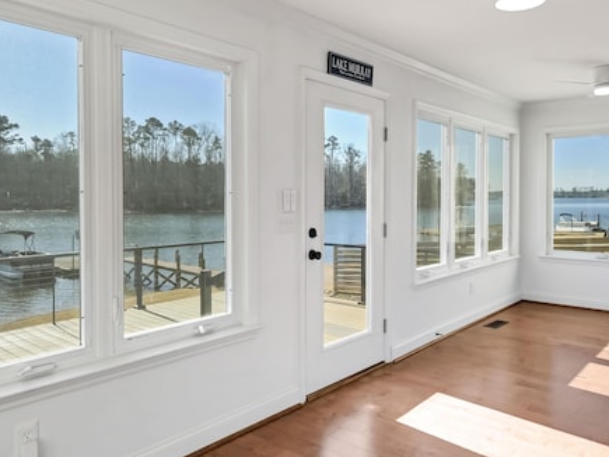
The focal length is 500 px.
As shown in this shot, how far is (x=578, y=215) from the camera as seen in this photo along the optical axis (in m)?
5.88

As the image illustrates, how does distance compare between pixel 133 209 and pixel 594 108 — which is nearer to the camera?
pixel 133 209

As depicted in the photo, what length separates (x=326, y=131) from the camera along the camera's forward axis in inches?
134

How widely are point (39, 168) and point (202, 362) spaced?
124 centimetres

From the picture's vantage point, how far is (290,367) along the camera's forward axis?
320cm

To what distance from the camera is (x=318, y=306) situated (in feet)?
11.1

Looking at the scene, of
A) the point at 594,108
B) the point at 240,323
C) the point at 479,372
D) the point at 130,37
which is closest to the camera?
the point at 130,37

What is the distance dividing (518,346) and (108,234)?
3.66 m

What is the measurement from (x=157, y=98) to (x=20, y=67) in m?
0.62

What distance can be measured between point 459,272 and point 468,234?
1.61 ft

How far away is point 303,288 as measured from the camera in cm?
325

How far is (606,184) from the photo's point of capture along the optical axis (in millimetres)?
5651

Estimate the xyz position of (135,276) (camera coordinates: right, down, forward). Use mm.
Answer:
(-813, 230, 2455)

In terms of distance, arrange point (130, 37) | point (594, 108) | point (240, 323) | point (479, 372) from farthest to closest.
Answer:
point (594, 108)
point (479, 372)
point (240, 323)
point (130, 37)

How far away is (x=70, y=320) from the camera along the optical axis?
2.24 meters

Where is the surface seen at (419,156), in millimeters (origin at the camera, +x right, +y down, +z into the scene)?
(1028, -645, 4356)

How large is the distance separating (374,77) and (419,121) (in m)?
0.81

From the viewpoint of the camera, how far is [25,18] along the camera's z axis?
79.8 inches

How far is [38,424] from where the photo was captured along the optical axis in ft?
6.89

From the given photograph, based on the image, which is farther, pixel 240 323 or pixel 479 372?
pixel 479 372

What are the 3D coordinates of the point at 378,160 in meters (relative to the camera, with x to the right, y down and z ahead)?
(0.57, -0.52, 3.78)

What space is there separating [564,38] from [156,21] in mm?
2829

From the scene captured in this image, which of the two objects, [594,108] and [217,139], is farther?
[594,108]
